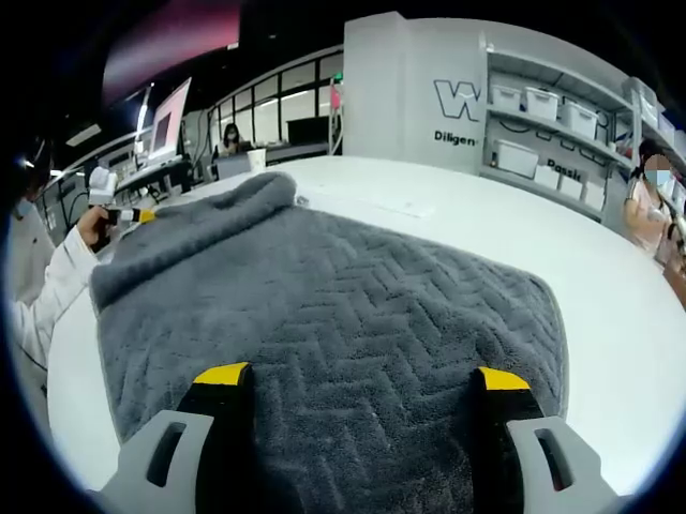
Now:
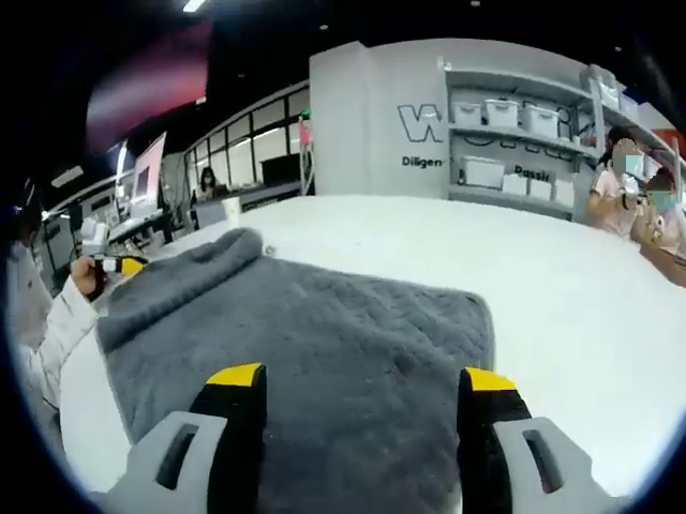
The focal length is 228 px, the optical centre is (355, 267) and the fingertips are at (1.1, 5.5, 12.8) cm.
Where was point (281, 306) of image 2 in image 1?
[319, 261]
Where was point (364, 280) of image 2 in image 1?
[421, 243]
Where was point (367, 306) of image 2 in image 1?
[430, 274]
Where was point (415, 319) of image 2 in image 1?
[488, 297]
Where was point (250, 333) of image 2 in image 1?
[282, 291]
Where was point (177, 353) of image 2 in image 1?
[186, 311]
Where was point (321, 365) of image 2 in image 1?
[379, 340]
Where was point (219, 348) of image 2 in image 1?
[238, 311]
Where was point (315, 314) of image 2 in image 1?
[369, 276]
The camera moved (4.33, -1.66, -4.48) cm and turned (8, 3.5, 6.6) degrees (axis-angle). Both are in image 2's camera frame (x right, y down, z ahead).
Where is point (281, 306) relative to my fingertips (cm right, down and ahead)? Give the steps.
Same point in image 1: (319, 261)
Lens distortion: too large to triangulate
Depth ≈ 24.9 cm
Right of the camera ≈ -8.5 cm
Down from the camera ≈ 4.6 cm
From the fingertips = (right, down, depth) − fingertips = (-8.5, 4.6, 24.9) − (1.1, 5.5, 12.8) = (-9.6, -0.9, 12.1) cm
Between the fingers? no
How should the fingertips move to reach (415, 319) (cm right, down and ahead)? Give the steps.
Same point in image 1: (488, 297)
Lens distortion: too large to triangulate
Depth ≈ 21.2 cm
Right of the camera ≈ 5.9 cm
Down from the camera ≈ 5.1 cm
From the fingertips = (right, down, depth) − fingertips = (5.9, 5.1, 21.2) − (1.1, 5.5, 12.8) = (4.8, -0.4, 8.4) cm
Between the fingers? no
